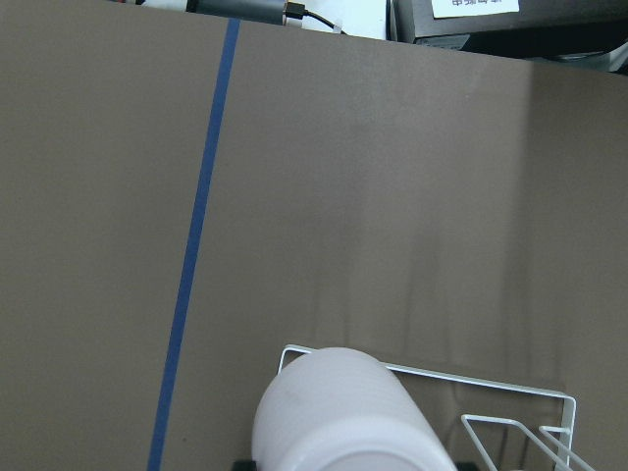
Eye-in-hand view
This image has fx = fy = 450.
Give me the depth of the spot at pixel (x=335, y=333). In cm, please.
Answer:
I'd say 36.2 centimetres.
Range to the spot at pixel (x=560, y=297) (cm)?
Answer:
Its depth is about 36.5 centimetres.
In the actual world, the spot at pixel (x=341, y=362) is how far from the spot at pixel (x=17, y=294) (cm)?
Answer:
Just about 31.0 centimetres.
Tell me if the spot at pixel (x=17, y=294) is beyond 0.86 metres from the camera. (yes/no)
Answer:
No
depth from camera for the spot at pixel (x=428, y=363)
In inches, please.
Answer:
Close to 14.2 inches.
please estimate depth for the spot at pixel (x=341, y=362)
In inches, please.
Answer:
Looks like 7.1 inches.
